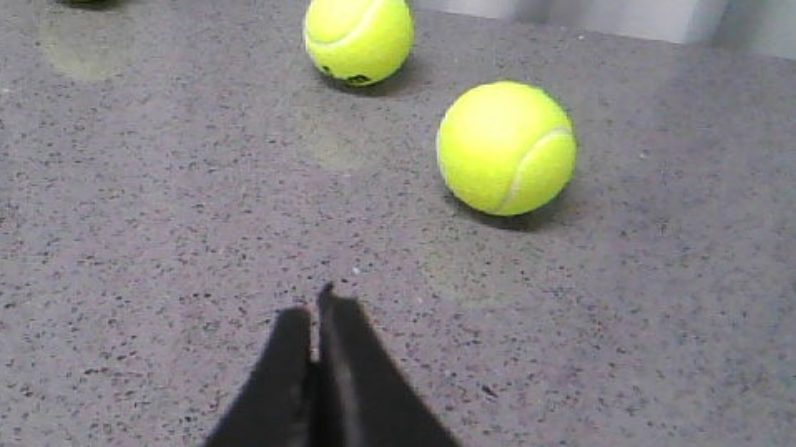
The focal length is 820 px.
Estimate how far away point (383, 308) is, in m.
0.355
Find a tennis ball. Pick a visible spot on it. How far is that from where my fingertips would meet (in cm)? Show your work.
Where the fingertips would meet: at (326, 364), depth: about 11.7 cm
Tennis ball: at (504, 138), depth: about 38.4 cm
Forward = object depth - fingertip depth = 38.4 - 11.7 = 26.7 cm
Right of the fingertips: about 9.0 cm
Down from the fingertips: about -3.3 cm
Distance = sqrt(forward^2 + right^2 + down^2) = sqrt(26.7^2 + 9.0^2 + (-3.3)^2) = 28.4 cm
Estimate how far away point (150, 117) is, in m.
0.464
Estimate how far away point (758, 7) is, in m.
0.635
